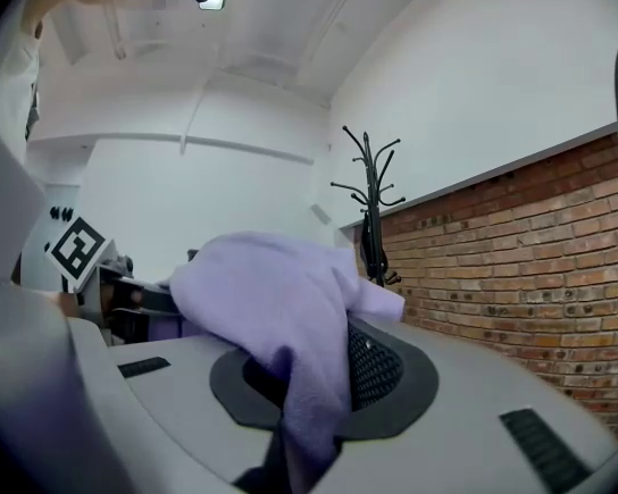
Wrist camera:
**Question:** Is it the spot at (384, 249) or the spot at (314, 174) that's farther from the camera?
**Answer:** The spot at (314, 174).

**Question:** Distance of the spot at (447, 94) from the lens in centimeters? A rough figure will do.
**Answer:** 49 cm.

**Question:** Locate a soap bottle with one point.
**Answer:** Not in this picture.

